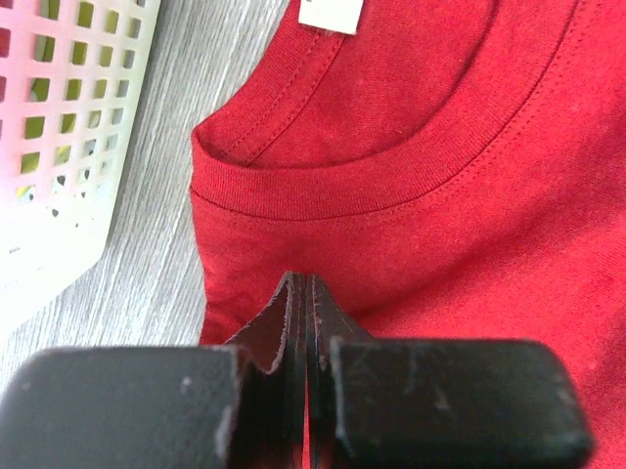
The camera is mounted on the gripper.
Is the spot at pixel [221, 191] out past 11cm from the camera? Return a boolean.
True
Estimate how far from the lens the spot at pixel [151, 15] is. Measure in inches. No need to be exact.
6
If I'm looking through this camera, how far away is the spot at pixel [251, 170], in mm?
146
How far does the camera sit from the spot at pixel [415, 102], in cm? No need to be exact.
13
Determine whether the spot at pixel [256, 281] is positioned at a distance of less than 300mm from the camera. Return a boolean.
True
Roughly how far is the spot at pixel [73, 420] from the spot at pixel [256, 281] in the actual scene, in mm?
133
